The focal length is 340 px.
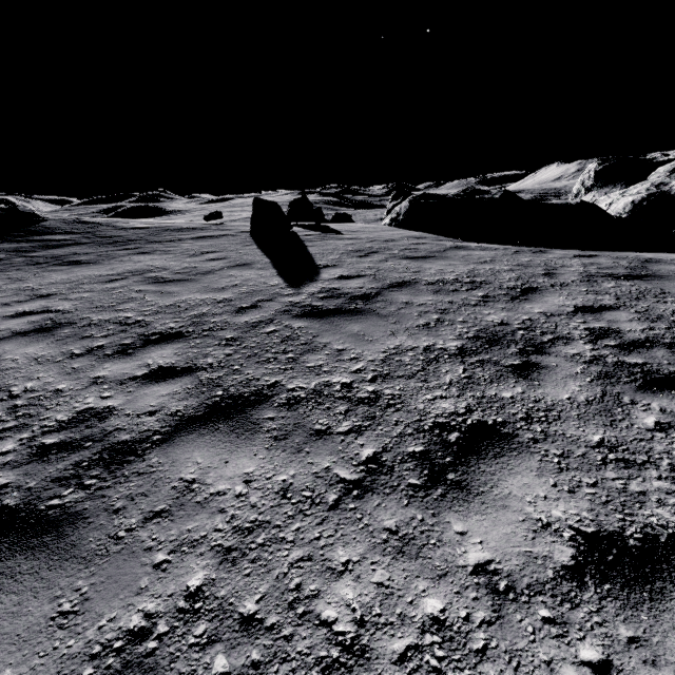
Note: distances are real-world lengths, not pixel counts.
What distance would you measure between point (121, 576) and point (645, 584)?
273 centimetres

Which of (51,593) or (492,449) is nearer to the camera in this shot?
(51,593)

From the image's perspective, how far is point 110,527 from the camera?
212cm

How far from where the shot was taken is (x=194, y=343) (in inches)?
177

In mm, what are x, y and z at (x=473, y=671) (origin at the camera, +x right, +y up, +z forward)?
(573, -1410, 1426)

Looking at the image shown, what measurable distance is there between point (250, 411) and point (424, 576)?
1.93 m

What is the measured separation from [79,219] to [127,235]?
6.11m

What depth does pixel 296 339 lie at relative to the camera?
4.48 metres

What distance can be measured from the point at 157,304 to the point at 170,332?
1482 mm

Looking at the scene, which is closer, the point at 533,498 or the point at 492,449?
the point at 533,498

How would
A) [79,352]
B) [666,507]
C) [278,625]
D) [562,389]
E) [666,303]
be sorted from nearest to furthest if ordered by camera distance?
1. [278,625]
2. [666,507]
3. [562,389]
4. [79,352]
5. [666,303]

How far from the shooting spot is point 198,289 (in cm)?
666

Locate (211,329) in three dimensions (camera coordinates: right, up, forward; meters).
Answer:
(-1.82, 0.11, 4.88)

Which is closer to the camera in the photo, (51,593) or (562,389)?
(51,593)

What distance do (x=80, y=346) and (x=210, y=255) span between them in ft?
17.7

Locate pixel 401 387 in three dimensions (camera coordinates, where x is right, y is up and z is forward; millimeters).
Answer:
(634, -498, 3355)

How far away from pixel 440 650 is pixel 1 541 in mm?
2591

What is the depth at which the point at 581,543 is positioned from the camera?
1.88 meters

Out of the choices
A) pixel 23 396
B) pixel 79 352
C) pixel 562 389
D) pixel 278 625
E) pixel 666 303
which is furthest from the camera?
pixel 666 303

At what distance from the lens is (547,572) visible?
176 centimetres

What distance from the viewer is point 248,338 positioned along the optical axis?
4.58 m

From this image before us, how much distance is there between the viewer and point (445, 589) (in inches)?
67.4

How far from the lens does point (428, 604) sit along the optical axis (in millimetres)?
1653
